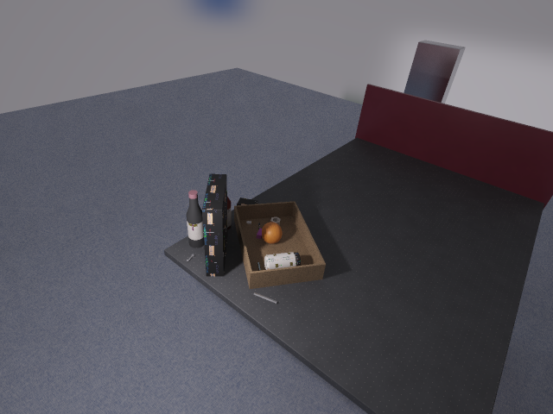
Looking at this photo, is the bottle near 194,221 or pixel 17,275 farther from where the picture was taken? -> pixel 17,275
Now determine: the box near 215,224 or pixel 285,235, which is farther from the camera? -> pixel 285,235
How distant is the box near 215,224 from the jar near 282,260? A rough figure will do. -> 0.3 m
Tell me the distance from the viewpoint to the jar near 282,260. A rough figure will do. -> 1.2 m
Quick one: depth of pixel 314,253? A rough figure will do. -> 1.2 m
